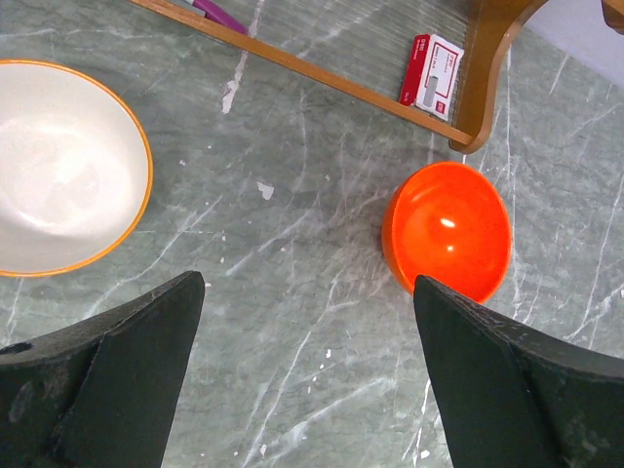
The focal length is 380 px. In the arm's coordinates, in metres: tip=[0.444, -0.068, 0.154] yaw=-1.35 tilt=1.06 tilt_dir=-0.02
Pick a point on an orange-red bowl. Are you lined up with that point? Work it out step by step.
Orange-red bowl: at (448, 229)
Where the gripper would land if it went straight down: (242, 287)
Error right in the image ≈ 0.160 m
Error up in the image ≈ 0.047 m
Image right, in the arm's axes = (cos(yaw), sin(yaw)) = (cos(-1.35), sin(-1.35)) = (0.219, -0.976)
Image up, in the arm's axes = (-sin(yaw), cos(yaw)) = (0.976, 0.219)
Move = error right * image right + error up * image up = 0.160 * (0.219, -0.976) + 0.047 * (0.976, 0.219) = (0.081, -0.146) m
New position = tip + move = (0.444, -0.068) + (0.081, -0.146) = (0.525, -0.214) m
Length of the move = sqrt(0.081^2 + (-0.146)^2) = 0.167 m
Lined up (within 0.02 m)? 0.167 >= 0.02, so no
